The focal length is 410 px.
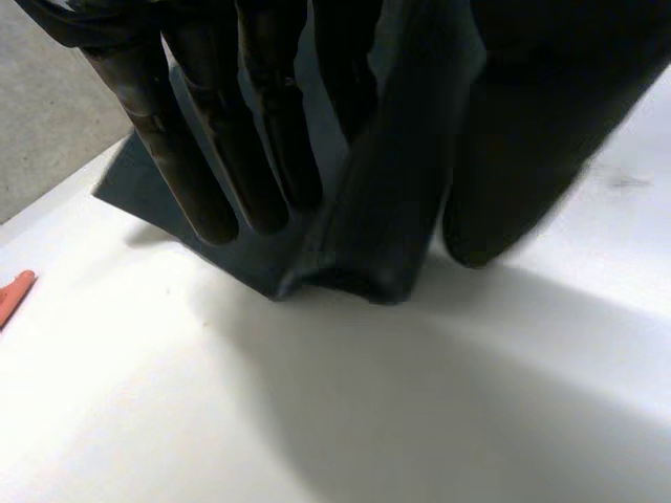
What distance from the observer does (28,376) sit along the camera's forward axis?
218mm

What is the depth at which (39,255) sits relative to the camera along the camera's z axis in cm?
35.5

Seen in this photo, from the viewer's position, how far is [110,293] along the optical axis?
24.9 centimetres

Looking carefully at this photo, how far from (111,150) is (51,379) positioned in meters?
0.492

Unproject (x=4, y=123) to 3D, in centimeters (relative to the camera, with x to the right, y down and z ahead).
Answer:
(-44.3, -17.7, 54.5)

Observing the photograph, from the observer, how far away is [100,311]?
23.9cm

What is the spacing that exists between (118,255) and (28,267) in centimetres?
12.2

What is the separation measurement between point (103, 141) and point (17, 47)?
146 millimetres

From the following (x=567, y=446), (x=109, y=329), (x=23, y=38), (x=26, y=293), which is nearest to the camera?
(x=567, y=446)

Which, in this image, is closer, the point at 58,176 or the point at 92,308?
the point at 92,308

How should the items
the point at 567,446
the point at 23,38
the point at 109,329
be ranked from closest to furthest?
the point at 567,446
the point at 109,329
the point at 23,38

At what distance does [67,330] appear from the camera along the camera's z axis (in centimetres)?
23.8

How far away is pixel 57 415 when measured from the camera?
0.188 m

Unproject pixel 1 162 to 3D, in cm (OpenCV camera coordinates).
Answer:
(-45.4, -12.5, 55.3)

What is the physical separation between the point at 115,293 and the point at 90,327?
25 millimetres

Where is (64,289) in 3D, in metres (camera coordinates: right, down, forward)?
(-0.186, 0.024, 0.280)

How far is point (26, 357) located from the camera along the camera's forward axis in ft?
0.764

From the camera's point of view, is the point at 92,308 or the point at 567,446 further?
the point at 92,308

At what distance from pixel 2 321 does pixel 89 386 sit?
5.26 inches

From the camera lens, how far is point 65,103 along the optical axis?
0.581m

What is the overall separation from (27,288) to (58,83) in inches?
15.98

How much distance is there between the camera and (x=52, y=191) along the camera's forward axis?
0.580m

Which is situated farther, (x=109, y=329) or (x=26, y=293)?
(x=26, y=293)
